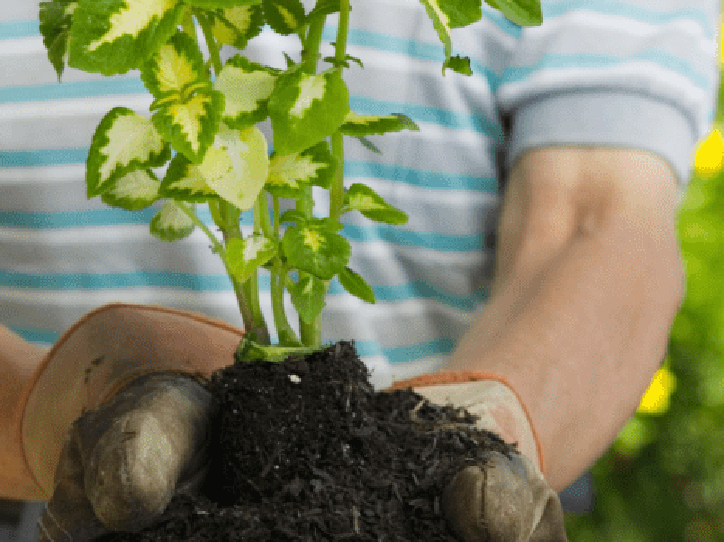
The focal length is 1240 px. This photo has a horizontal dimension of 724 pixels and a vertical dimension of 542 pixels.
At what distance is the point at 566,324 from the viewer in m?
1.36

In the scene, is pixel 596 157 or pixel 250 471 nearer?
pixel 250 471

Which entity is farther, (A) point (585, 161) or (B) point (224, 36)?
(A) point (585, 161)

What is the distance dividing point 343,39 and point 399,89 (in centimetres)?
48

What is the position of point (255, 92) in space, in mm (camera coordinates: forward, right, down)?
(1014, -87, -146)

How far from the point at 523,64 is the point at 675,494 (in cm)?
190

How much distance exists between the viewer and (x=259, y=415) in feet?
3.34

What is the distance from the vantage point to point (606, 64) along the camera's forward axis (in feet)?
5.03

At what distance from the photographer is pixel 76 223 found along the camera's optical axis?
59.6 inches

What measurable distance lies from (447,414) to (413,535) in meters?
0.13

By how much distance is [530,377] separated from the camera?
1289 mm

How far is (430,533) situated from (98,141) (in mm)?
408

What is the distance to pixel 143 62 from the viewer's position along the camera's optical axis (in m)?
0.94

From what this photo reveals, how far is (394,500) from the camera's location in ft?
3.30

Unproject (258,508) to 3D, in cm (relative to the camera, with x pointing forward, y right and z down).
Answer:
(100, -8, 19)

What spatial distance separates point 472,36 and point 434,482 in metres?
0.74

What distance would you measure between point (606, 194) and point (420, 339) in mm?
308

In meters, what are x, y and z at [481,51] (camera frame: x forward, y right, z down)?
(1.59, 0.15, -0.28)

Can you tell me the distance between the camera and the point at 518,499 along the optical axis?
0.95 m

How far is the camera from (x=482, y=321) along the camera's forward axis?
56.4 inches
